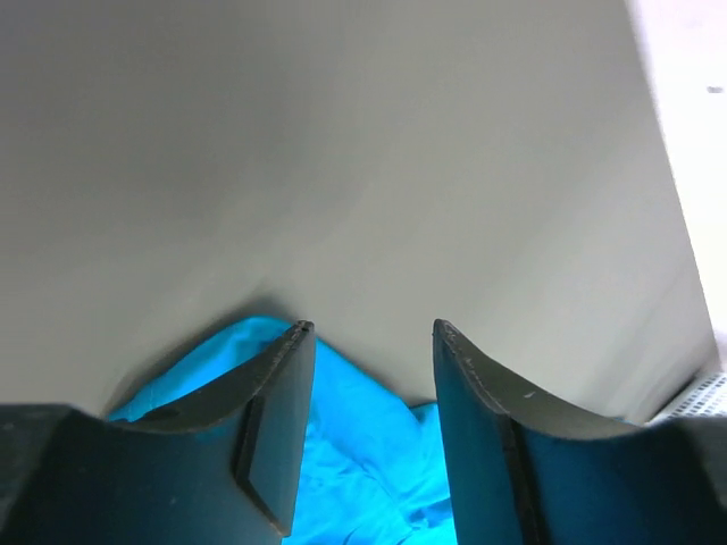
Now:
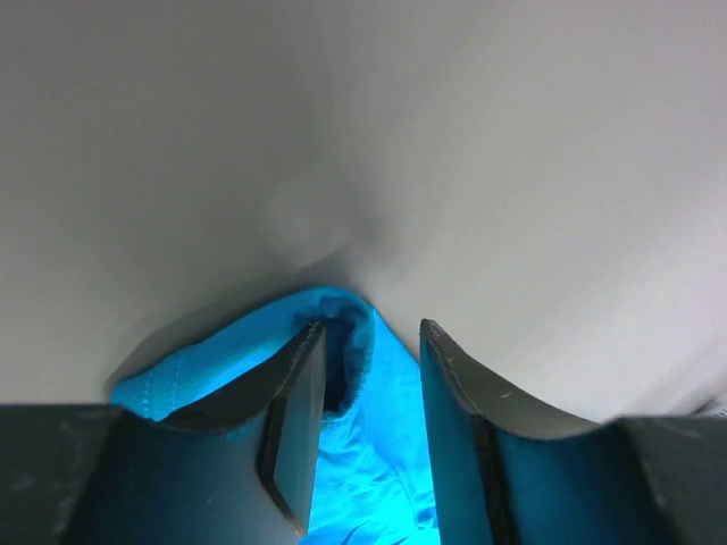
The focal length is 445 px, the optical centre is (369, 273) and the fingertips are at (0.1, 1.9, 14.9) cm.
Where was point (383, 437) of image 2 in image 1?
[344, 436]
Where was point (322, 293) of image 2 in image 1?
[258, 322]
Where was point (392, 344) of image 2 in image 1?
[330, 356]
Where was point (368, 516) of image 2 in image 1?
[358, 518]
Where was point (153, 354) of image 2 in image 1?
[132, 388]
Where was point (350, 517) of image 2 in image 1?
[342, 521]
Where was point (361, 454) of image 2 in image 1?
[318, 449]
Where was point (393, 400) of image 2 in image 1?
[343, 402]
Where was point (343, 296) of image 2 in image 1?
[278, 323]
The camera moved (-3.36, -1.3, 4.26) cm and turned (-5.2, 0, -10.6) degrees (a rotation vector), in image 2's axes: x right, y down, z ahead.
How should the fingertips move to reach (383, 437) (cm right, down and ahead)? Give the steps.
In image 1: (344, 436)
Lens distortion: small
Without the rotation = (344, 436) rotated by (5.2, 0, 10.6) degrees = (320, 385)
Disparity in x = 320 - 383 = -63 px
Pixels from centre = 320 - 369 = -49 px
Depth = (focal length × move right - pixels from centre × move ahead) / disparity = (445 × (-3.36) - (-49) × 4.26) / (-63) = (-1495.2 - (-208.74)) / (-63) = -1286.46 / (-63) = 20.4 cm
Right of the camera = (x - centre x) × depth / focal length = (383 - 369) × 20.4 / 445 = 0.6 cm
Down from the camera = (y - centre y) × depth / focal length = (437 - 273) × 20.4 / 445 = 7.5 cm
From the fingertips = (right, down, depth) - fingertips = (0.6, 7.5, 20.4) - (0.1, 1.9, 14.9) = (0.5, 5.6, 5.5) cm
Is that point where the fingertips would close? no
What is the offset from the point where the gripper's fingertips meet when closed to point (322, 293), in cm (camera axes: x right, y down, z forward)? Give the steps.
In image 1: (258, 322)
Lens distortion: small
Without the rotation = (258, 322) rotated by (5.2, 0, 10.6) degrees = (255, 261)
Disparity in x = 255 - 322 = -67 px
Pixels from centre = 255 - 369 = -114 px
Depth = (focal length × move right - pixels from centre × move ahead) / disparity = (445 × (-3.36) - (-114) × 4.26) / (-67) = (-1495.2 - (-485.64)) / (-67) = -1009.56 / (-67) = 15.1 cm
Right of the camera = (x - centre x) × depth / focal length = (322 - 369) × 15.1 / 445 = -1.6 cm
Down from the camera = (y - centre y) × depth / focal length = (293 - 273) × 15.1 / 445 = 0.7 cm
From the fingertips = (right, down, depth) - fingertips = (-1.6, 0.7, 15.1) - (0.1, 1.9, 14.9) = (-1.7, -1.2, 0.2) cm
Is that point where the fingertips would close? maybe
